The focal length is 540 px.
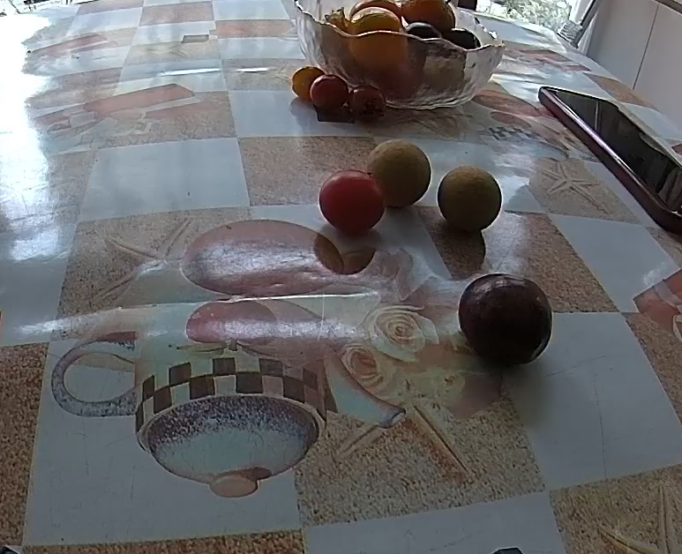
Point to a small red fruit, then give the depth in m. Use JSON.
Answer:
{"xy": [351, 200], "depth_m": 0.186}

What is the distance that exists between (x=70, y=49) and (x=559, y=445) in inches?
16.17

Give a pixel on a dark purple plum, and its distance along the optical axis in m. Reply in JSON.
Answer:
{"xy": [504, 318], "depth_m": 0.146}

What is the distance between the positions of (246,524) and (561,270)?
153 millimetres

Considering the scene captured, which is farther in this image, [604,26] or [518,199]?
[604,26]

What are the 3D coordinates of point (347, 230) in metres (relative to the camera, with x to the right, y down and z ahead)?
(0.002, -0.016, 0.191)

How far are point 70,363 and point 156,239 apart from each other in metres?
0.06

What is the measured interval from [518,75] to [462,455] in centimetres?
36.5

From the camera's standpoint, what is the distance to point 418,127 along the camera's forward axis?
0.927 feet

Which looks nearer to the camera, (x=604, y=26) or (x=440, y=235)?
(x=440, y=235)

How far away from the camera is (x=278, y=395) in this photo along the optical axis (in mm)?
137

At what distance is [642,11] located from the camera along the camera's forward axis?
1424mm

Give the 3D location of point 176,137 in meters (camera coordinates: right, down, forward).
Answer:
(-0.074, -0.068, 0.243)

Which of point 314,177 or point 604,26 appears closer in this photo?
point 314,177

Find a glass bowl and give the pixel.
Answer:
(393, 48)

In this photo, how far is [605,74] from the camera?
0.48 metres

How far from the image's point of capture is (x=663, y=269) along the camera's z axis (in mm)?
221

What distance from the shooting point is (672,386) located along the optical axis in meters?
0.16

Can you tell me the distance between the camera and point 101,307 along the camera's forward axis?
0.15 m

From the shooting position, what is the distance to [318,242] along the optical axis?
0.19 metres

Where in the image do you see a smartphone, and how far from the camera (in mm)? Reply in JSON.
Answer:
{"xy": [635, 160], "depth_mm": 296}
